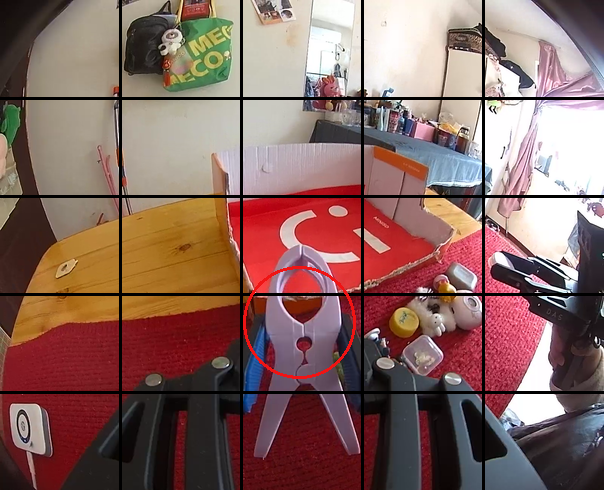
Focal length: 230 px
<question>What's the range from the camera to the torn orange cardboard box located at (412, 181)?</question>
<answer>0.322 m</answer>
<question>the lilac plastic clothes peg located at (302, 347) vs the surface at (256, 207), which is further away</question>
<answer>the surface at (256, 207)</answer>
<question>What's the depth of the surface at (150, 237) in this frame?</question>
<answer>0.313 m</answer>
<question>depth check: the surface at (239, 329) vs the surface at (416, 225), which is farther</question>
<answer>the surface at (416, 225)</answer>
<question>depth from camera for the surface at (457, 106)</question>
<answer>1.288 m</answer>
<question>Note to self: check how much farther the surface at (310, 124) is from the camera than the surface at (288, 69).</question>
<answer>0.291 m</answer>
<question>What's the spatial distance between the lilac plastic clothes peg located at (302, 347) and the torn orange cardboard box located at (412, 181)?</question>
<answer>0.322 m</answer>
